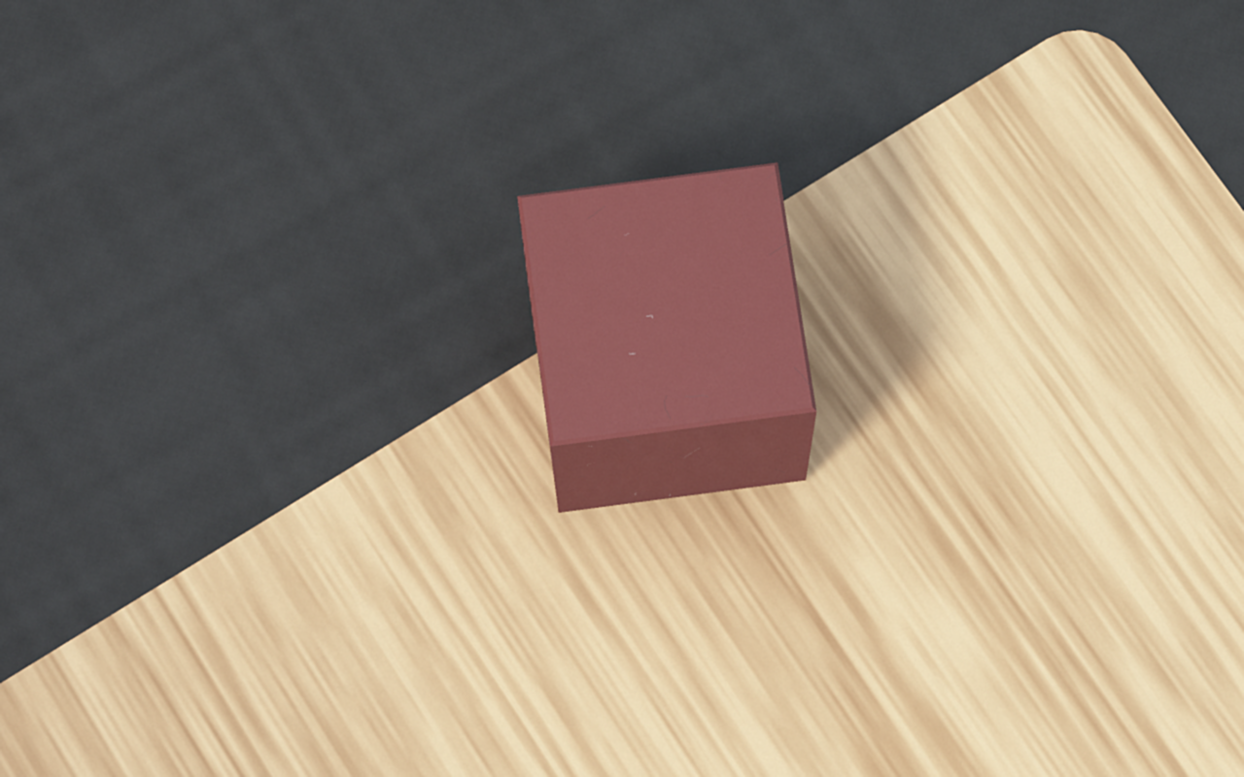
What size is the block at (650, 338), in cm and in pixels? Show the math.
Physical size ~ 4.1 cm
Endpoints: (537, 354), (802, 319)
Size in pixels = sqrt((802 - 537)**2 + (354 - 319)**2) = 267 px
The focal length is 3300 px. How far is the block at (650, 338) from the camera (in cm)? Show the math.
Depth = focal length * physical size / size in pixels = 3300 * 4.1 / 267 = 50.7 cm
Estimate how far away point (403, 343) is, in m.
0.549
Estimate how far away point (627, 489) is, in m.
0.530
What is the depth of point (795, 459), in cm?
52.7
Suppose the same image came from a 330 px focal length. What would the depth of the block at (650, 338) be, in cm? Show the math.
Depth = focal length * physical size / size in pixels = 330 * 4.1 / 267 = 5.1 cm
